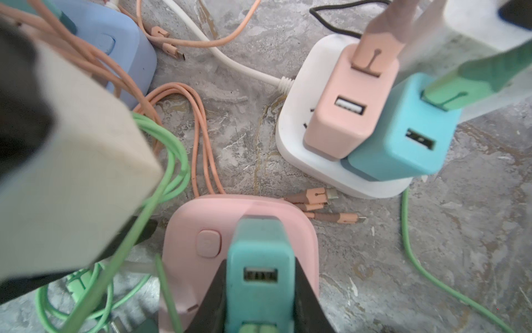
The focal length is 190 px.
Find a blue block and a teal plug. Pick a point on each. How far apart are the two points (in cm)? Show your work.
Blue block: at (405, 148), depth ≈ 7.7 cm
Teal plug: at (261, 258), depth ≈ 6.7 cm
Difference in the image plane ≈ 7.2 cm
Depth difference = 7.7 - 6.7 = 1.0 cm
Total distance = √(difference in the image plane² + depth difference²) = √(7.2² + 1.0²) = 7.3 cm
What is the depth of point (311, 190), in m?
0.141
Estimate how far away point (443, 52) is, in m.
0.080
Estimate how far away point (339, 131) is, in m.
0.081
